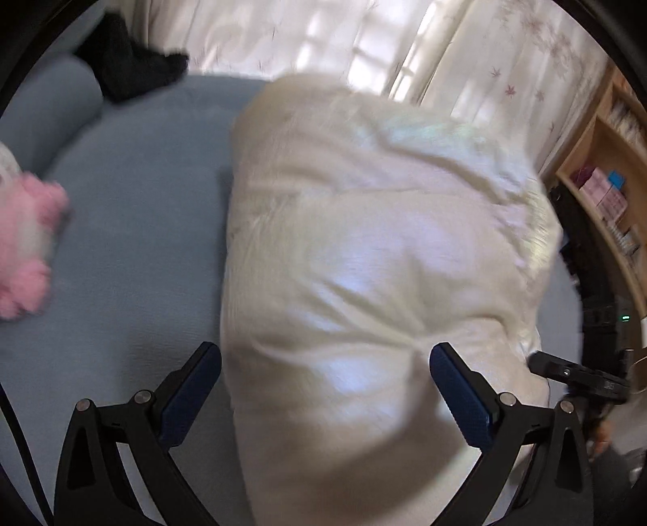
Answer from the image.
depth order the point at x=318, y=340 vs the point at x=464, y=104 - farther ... The point at x=464, y=104.
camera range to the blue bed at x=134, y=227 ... 196 millimeters.
